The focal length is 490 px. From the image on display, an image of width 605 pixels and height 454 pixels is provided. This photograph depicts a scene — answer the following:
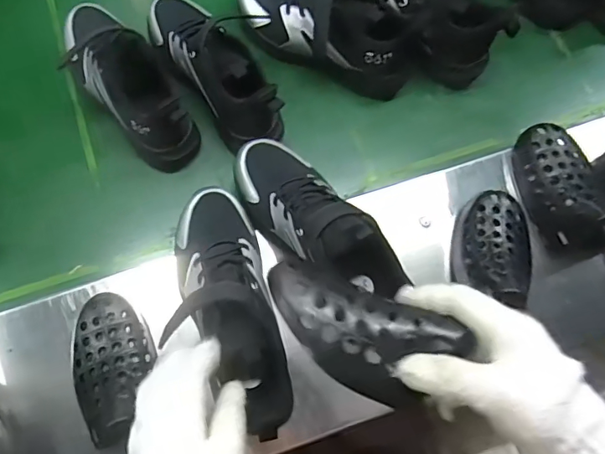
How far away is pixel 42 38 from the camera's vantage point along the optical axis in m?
0.634

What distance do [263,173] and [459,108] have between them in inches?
14.35

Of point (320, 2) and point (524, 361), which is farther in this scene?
point (320, 2)

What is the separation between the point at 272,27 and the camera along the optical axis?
0.643m

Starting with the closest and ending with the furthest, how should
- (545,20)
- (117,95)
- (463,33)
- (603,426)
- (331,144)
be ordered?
(603,426), (117,95), (463,33), (331,144), (545,20)

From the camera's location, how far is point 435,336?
0.351 m

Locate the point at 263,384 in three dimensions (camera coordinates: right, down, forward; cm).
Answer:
(-4.3, 16.0, 49.5)

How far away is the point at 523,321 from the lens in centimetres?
33.8

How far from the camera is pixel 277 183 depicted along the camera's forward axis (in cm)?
51.5

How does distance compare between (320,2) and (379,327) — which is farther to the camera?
(320,2)

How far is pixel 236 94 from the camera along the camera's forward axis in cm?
55.0

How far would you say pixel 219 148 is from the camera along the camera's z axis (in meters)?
0.617

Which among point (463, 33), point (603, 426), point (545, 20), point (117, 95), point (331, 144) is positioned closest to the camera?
point (603, 426)

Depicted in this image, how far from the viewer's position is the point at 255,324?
0.441 meters

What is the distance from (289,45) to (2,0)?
0.417 metres

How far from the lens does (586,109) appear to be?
0.742m

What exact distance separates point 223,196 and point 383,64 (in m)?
0.271

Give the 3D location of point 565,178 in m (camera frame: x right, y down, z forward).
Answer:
(0.290, -0.056, 0.599)

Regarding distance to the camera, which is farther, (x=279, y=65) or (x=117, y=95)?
(x=279, y=65)

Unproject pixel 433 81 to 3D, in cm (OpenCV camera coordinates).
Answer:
(17.4, -20.2, 70.1)

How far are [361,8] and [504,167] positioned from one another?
27.1 cm

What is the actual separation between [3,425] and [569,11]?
2.911 ft

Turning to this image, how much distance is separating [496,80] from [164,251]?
0.528 metres
